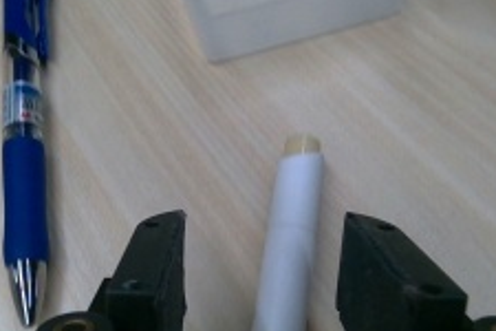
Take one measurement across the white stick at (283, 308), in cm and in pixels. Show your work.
Real span ≈ 1.2 cm
Edge pixels: (256, 304), (304, 311)
Span in the image = √((304 - 256)² + (311 - 304)²) = 49 px
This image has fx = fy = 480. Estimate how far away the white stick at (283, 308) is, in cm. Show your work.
Depth = focal length · real span / span in the image = 480 · 1.2 / 49 = 11.8 cm
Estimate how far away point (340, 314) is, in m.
0.12
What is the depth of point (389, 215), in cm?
13.4
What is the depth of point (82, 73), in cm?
16.2
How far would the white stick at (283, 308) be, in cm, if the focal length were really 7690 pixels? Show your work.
Depth = focal length · real span / span in the image = 7690 · 1.2 / 49 = 188.3 cm
